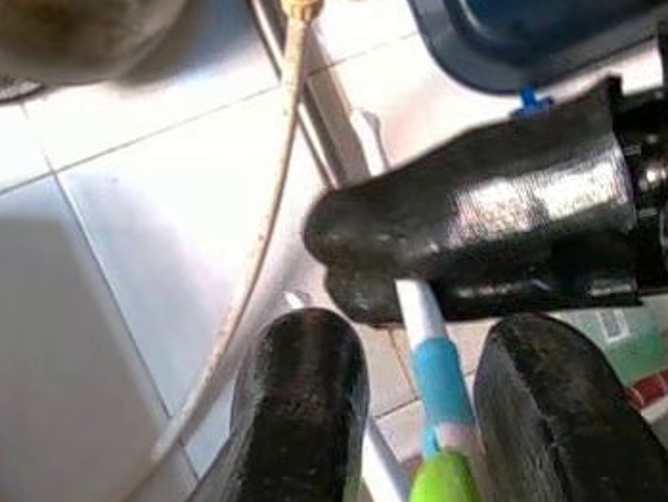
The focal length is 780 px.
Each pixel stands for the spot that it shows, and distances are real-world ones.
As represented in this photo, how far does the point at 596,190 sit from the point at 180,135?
0.432 metres

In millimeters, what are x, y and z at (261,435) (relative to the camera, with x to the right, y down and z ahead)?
(-7, 17, 70)

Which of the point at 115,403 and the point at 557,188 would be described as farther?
the point at 115,403

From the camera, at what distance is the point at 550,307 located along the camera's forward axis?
14.6 cm

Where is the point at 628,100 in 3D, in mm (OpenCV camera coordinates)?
(47, -24, 123)

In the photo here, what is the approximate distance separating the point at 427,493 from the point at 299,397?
3.5cm

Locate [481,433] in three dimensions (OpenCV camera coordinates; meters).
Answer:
(0.021, 0.026, 0.105)

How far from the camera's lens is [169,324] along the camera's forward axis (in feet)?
1.668

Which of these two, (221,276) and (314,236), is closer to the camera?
(314,236)

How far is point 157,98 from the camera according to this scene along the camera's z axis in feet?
1.726

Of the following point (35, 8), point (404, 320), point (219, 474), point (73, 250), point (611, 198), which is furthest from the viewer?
point (73, 250)

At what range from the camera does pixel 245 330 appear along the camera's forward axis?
1.681ft

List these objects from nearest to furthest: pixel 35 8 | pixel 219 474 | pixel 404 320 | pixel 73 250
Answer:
pixel 219 474, pixel 404 320, pixel 35 8, pixel 73 250

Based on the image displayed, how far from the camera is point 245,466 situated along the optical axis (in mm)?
66

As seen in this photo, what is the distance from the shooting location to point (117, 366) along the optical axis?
0.501m

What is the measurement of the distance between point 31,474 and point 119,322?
0.362 ft

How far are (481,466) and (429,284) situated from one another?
0.046 metres

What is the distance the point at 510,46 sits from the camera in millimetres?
524

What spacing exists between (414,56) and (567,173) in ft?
1.497

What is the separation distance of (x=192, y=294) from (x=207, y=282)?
1.3 centimetres

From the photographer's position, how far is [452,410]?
120 millimetres

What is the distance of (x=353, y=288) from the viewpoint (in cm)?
15.9

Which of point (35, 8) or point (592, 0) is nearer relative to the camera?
point (35, 8)
